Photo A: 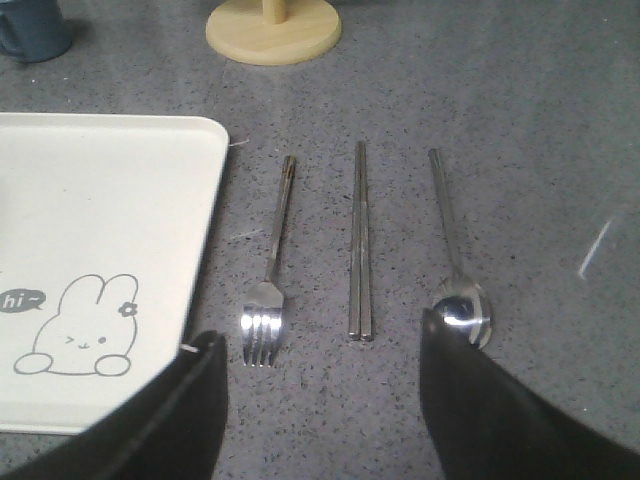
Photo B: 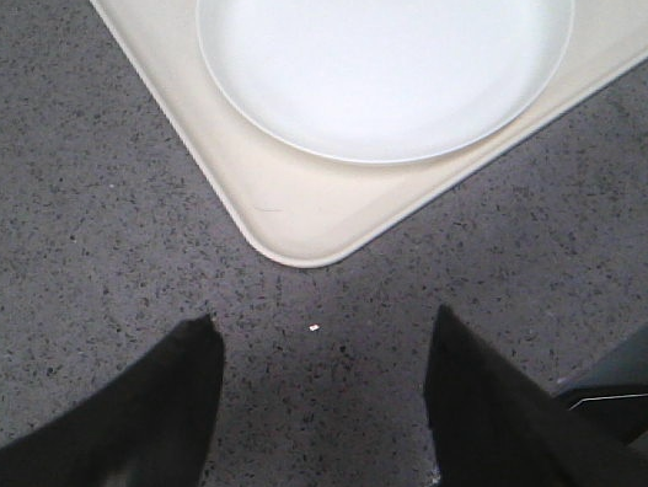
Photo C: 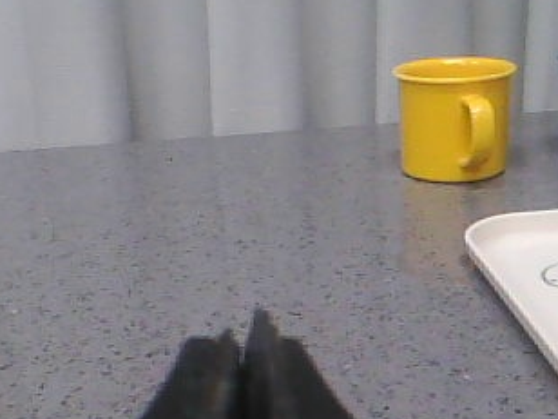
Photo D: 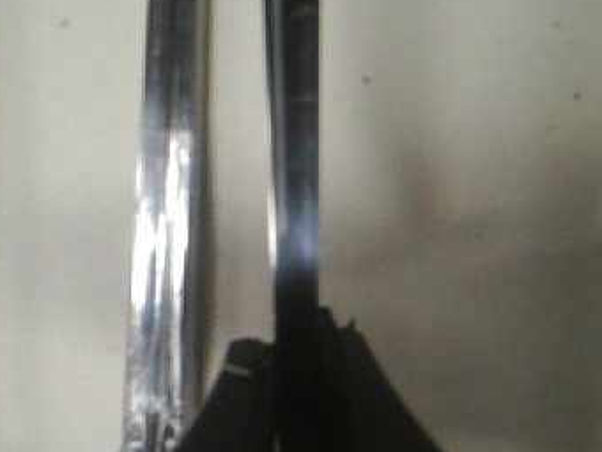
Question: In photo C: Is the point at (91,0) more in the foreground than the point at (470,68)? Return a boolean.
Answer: false

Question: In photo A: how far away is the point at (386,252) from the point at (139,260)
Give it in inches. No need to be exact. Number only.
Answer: 7

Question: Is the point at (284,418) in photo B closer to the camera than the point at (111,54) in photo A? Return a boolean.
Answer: true

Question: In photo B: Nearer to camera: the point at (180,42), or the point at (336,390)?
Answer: point at (336,390)

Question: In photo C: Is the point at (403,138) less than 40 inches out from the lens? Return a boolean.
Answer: true

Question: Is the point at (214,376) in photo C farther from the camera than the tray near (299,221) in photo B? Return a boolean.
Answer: false

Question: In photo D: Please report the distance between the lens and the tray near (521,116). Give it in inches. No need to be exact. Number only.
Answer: 5

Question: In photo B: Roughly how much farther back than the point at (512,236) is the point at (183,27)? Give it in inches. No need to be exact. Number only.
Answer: 2

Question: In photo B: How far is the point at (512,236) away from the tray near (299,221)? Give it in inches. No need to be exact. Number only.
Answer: 4

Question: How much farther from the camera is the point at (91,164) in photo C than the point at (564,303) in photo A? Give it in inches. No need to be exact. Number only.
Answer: 14

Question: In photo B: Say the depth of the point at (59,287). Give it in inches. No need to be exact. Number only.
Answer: 11

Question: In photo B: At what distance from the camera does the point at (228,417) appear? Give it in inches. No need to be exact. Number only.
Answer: 10

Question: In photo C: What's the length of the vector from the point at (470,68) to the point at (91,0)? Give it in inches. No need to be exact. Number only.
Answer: 12

